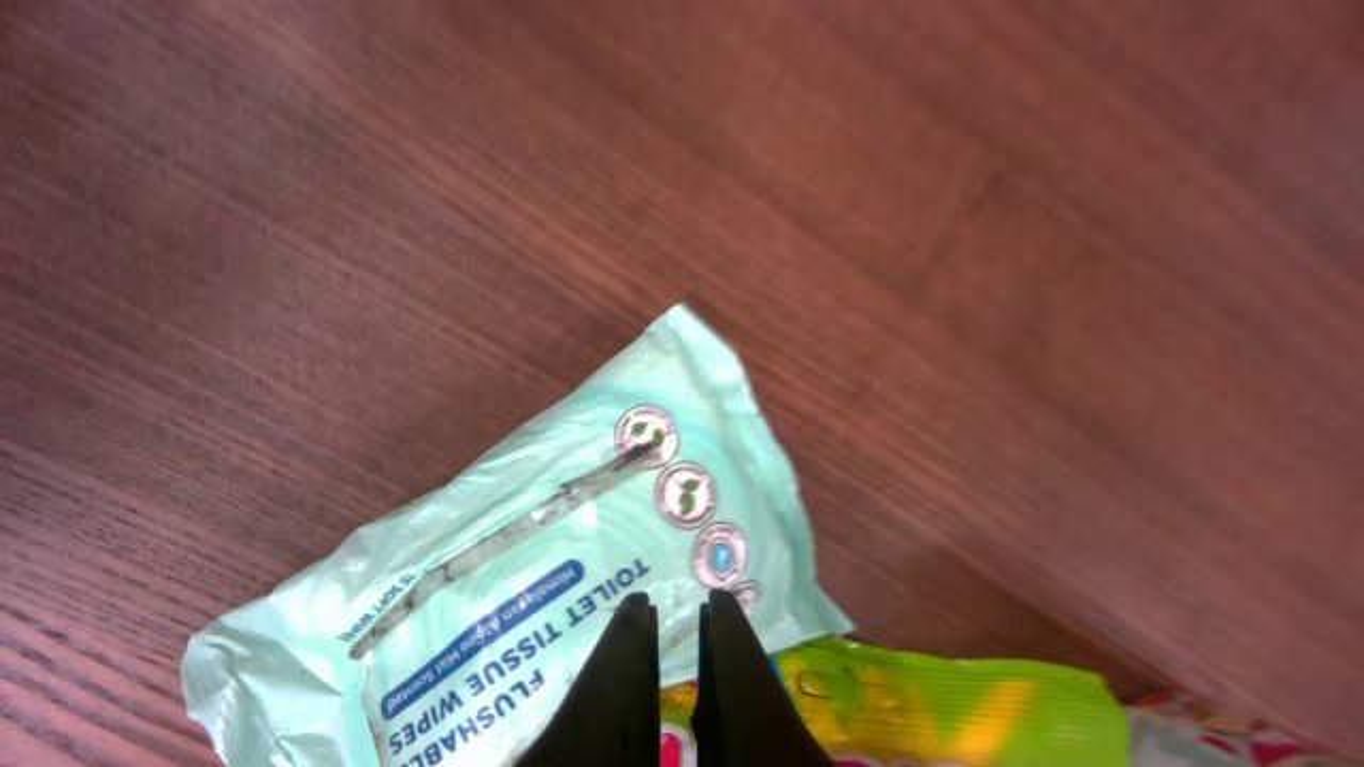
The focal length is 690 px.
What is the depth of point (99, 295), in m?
0.151
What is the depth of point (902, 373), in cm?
19.3
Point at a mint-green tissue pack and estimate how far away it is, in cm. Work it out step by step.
Position in the image: (406, 659)
Opposite edges: (184, 693), (784, 460)
Span in the image = √((784 − 184)² + (693 − 460)²) = 644 px
Real span ≈ 14.4 cm
Distance = focal length × real span ÷ span in the image = 690 × 14.4 ÷ 644 = 15.4 cm
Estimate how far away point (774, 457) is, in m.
0.179
